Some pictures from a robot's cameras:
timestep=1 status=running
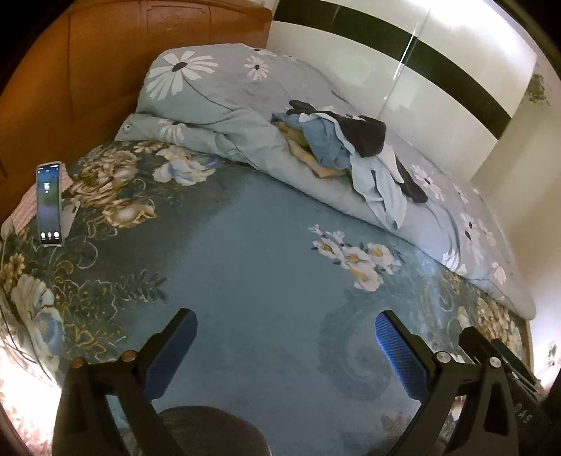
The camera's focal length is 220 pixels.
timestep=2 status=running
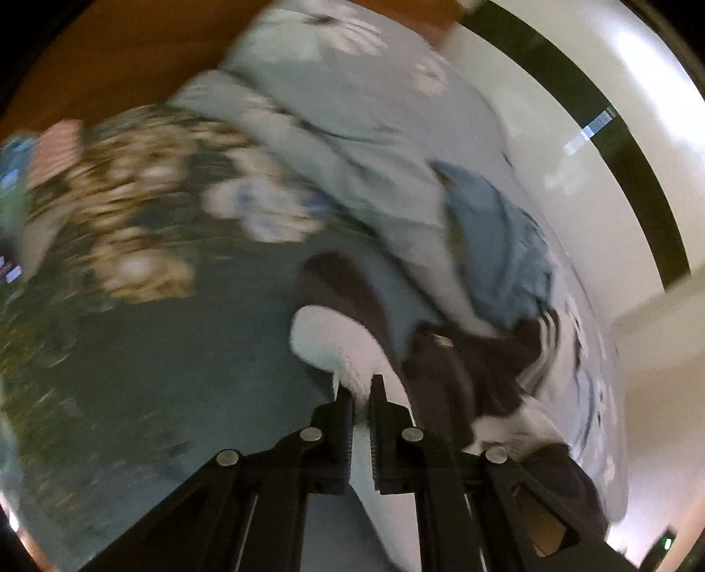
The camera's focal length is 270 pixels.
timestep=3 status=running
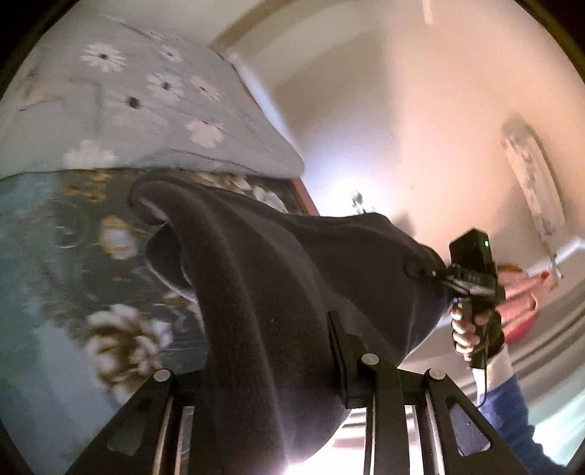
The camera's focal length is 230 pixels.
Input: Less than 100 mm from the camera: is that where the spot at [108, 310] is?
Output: no
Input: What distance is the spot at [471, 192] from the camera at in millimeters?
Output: 1550
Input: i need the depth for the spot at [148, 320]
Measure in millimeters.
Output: 295
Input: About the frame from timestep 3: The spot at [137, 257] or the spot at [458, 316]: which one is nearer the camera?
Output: spot at [458, 316]
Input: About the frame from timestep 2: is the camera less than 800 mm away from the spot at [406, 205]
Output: yes
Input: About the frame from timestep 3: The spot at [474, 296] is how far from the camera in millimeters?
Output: 244
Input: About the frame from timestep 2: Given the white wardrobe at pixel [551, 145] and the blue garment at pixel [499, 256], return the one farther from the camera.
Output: white wardrobe
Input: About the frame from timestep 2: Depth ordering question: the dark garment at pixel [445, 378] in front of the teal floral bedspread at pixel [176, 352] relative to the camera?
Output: no
